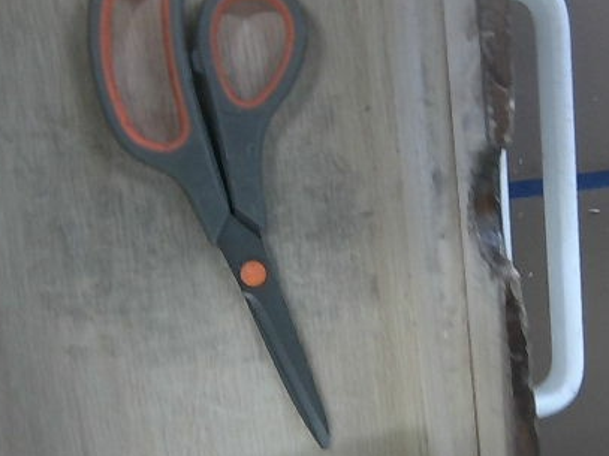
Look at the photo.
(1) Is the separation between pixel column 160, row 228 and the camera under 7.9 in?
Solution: No
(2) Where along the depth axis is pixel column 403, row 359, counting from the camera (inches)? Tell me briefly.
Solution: About 11.2 in.
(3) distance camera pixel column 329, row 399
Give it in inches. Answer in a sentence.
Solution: The depth is 11.1 in.
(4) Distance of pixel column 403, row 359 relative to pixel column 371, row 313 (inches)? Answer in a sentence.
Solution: The distance is about 0.9 in.
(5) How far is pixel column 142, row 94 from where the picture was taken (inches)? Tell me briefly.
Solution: Roughly 10.4 in from the viewpoint.
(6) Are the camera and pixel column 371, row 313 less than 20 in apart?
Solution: Yes
